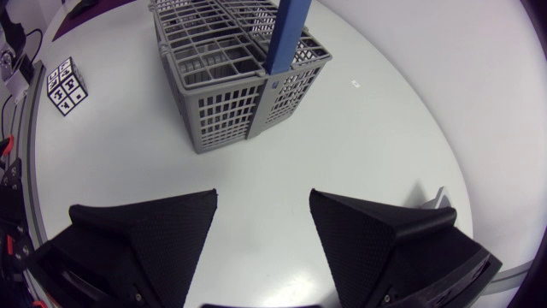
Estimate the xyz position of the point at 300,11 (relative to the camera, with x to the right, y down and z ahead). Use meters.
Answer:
(0.021, -0.080, 0.097)

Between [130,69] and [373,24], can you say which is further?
[373,24]

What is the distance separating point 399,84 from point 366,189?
0.367 m

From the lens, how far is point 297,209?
0.734 ft

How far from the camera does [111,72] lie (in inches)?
9.48

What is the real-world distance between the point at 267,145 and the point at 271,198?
0.070 metres

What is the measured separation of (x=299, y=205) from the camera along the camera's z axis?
8.91 inches

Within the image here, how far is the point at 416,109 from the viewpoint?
404 mm

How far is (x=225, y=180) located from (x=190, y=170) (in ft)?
0.141

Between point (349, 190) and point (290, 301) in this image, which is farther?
point (349, 190)

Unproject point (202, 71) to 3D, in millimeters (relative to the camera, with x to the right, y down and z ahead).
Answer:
(-45, -53, 129)

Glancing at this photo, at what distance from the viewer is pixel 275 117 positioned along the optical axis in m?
0.234

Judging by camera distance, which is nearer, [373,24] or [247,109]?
[247,109]

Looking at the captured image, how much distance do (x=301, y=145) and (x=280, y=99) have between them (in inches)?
3.46

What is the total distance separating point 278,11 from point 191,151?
0.181 meters

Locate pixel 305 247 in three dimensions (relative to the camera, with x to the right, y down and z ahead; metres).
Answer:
(0.047, 0.123, 0.205)

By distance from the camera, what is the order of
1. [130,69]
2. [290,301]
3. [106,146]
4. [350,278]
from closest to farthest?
1. [350,278]
2. [290,301]
3. [106,146]
4. [130,69]

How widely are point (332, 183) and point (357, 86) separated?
227mm

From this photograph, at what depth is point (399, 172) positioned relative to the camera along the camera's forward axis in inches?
11.48

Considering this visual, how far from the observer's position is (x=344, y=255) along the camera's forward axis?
0.070m

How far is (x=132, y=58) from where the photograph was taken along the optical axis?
262 millimetres

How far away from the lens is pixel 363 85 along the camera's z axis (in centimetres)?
36.7

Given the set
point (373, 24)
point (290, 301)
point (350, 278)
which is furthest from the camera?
point (373, 24)
